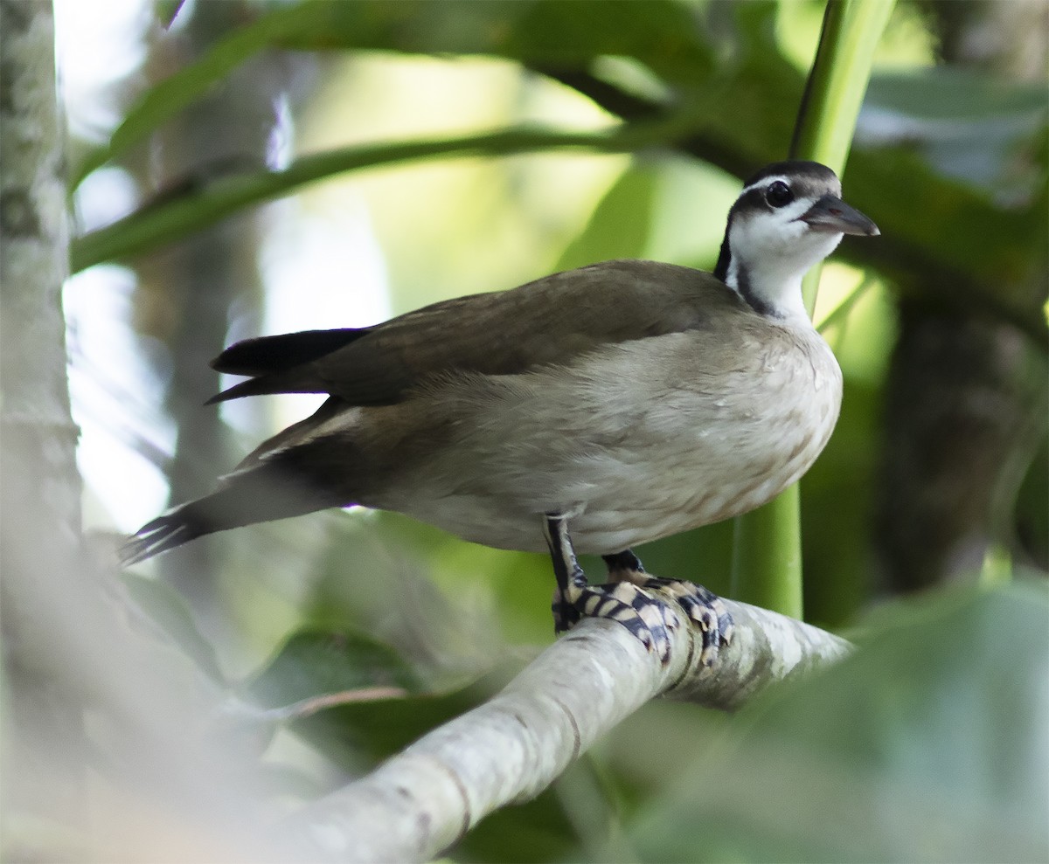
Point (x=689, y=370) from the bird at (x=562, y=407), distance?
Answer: 4.5 cm
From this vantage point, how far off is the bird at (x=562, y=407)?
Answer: 64.5 cm
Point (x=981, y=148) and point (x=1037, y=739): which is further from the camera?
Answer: point (x=981, y=148)
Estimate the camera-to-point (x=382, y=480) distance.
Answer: 65.8 cm
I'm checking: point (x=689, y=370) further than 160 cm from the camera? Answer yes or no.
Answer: no
